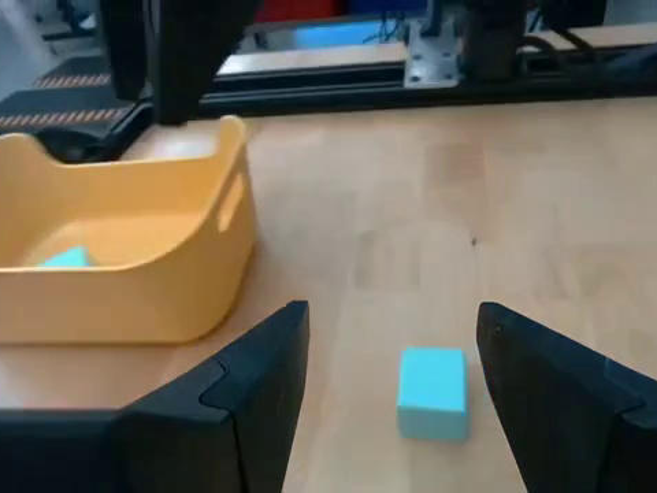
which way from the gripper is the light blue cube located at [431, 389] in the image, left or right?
right
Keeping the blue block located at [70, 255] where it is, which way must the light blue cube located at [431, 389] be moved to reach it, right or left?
left
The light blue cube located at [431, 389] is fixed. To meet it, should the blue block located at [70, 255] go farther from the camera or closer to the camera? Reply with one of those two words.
closer
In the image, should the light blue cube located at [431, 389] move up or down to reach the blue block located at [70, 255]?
up
